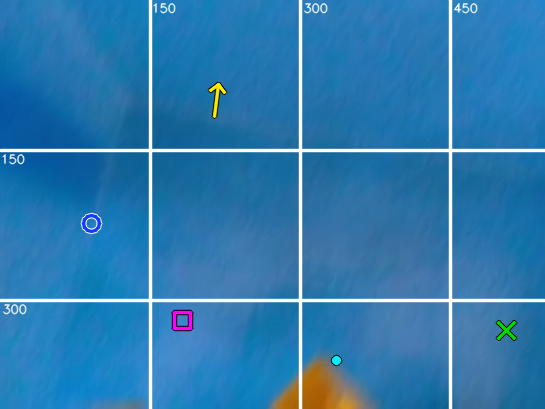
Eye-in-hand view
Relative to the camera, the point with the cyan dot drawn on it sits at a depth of one hundred seventy-nine millimetres.
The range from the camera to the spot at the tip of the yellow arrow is one hundred sixty-two millimetres.
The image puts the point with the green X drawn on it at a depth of one hundred seventy-eight millimetres.
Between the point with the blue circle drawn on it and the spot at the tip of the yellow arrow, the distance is forty-nine millimetres.
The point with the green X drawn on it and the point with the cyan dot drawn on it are forty millimetres apart.
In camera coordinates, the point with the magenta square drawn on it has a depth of one hundred eighty-two millimetres.
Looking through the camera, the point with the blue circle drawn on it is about one hundred eighty-six millimetres away.
